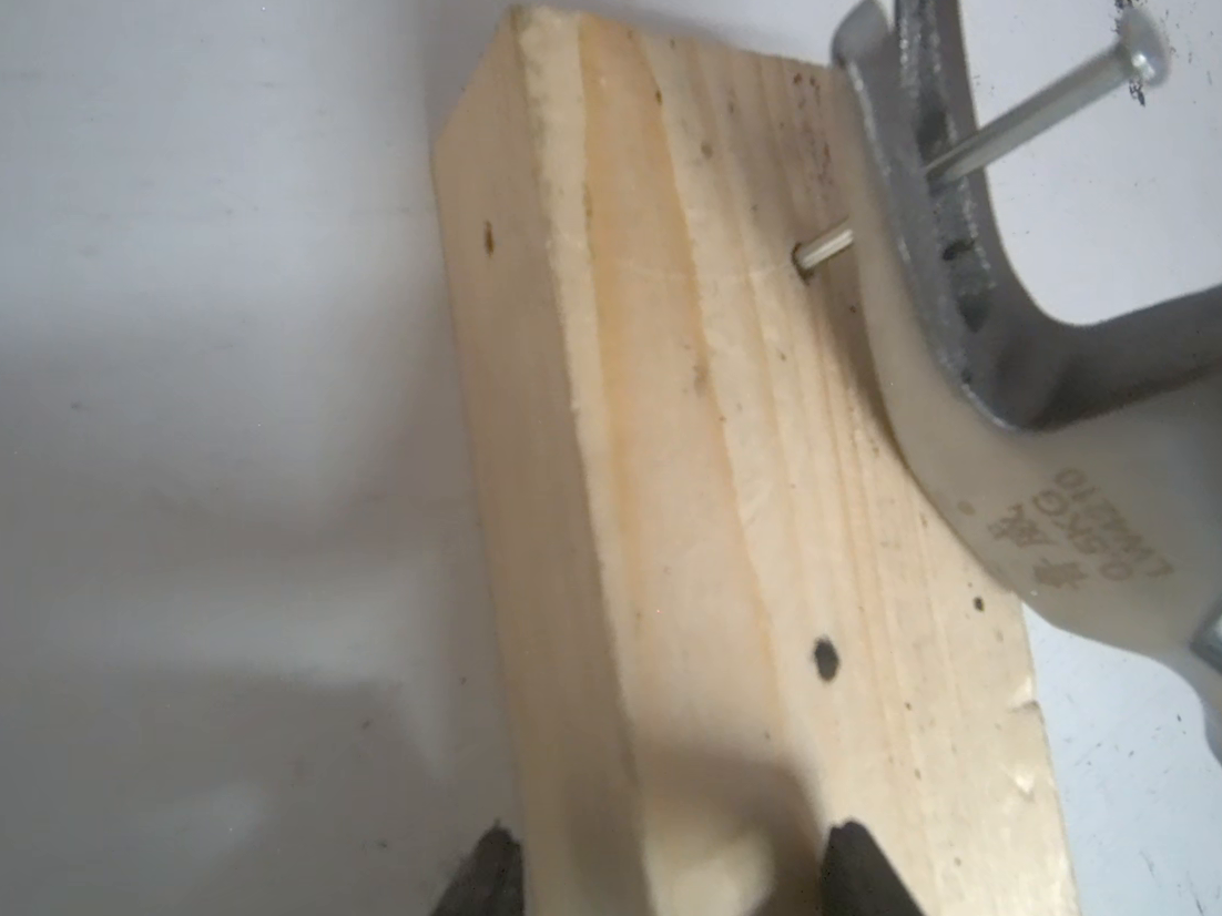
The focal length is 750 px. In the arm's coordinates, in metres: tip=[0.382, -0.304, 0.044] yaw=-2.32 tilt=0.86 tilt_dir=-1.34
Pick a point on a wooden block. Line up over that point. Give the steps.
Wooden block: at (763, 648)
Going straight down, the gripper lands at: (666, 859)
Offset right in the picture ~ 0.009 m
Offset up in the picture ~ 0.024 m
Picture right, in the arm's axes = (cos(yaw), sin(yaw)) = (cos(-2.32), sin(-2.32)) = (-0.681, -0.732)
Picture up, in the arm's axes = (-sin(yaw), cos(yaw)) = (0.732, -0.681)
Move = offset right * picture right + offset up * picture up = 0.009 * (-0.681, -0.732) + 0.024 * (0.732, -0.681) = (0.011, -0.023) m
Goal = tip + move = (0.382, -0.304) + (0.011, -0.023) = (0.393, -0.327) m
Distance to move = sqrt(0.011**2 + (-0.023)**2) = 0.025 m
Already lined up (within 0.02 m)? 0.025 >= 0.02, so no
